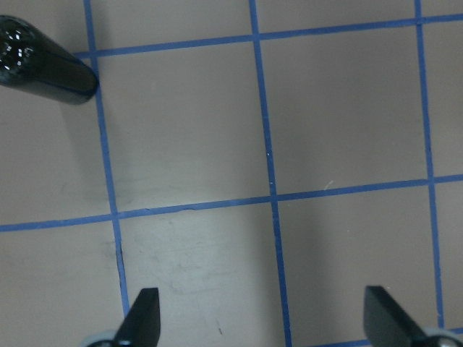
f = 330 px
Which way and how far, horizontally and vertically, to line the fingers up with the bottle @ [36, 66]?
left: 21.5cm, then up: 14.8cm

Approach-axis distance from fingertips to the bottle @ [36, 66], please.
19.9cm

